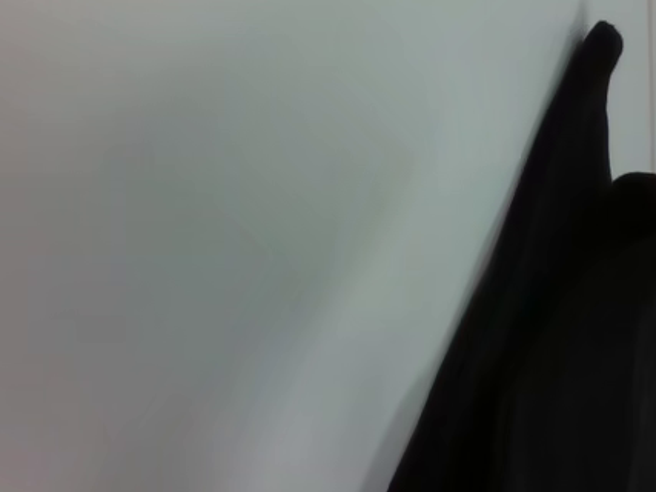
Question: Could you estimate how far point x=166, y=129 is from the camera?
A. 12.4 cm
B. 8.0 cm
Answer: A.

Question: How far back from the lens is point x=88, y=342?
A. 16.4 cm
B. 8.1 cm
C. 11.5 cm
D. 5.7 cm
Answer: C.

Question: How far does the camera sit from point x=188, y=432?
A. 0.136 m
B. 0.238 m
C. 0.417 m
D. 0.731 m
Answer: A.

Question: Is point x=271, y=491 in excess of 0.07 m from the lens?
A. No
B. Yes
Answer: B.

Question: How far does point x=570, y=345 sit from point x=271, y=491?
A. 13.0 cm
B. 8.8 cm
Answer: A.

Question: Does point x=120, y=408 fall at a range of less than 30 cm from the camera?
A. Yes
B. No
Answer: A.

